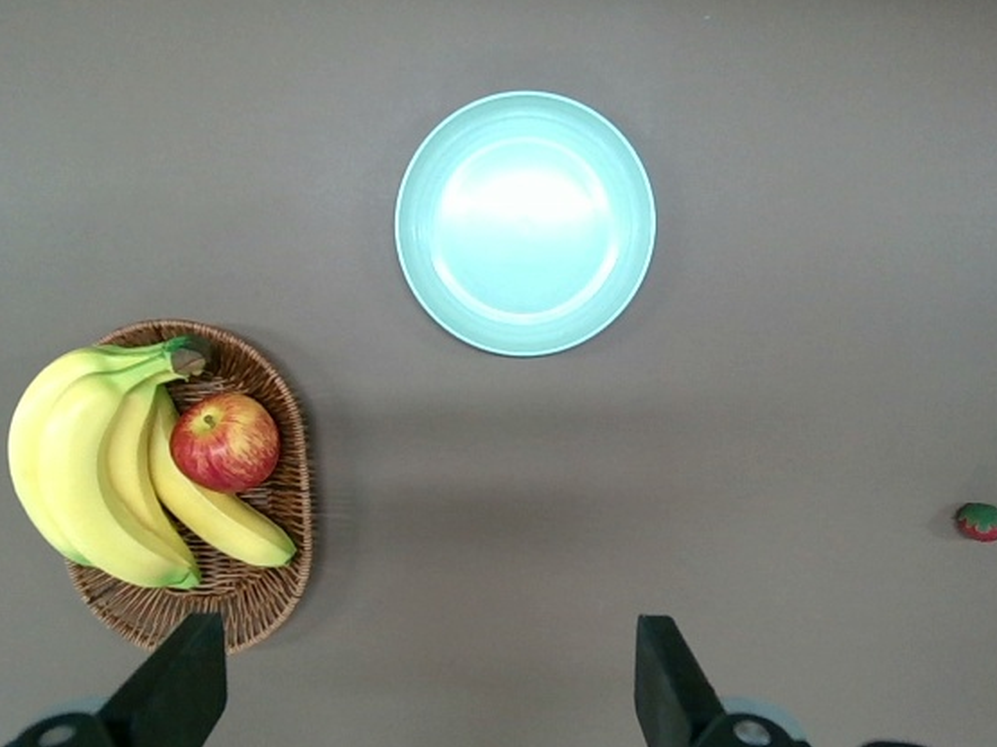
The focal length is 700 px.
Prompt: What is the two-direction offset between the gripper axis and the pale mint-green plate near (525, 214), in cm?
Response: The alignment correction needed for the pale mint-green plate near (525, 214) in the gripper's own frame is 4.8 cm to the right and 14.7 cm up.

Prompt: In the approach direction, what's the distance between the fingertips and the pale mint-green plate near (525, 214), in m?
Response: Approx. 0.393 m.

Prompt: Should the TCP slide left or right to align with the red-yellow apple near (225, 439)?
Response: I'd say left.

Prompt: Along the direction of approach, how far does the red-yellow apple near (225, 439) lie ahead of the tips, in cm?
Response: Estimated 33.8 cm.

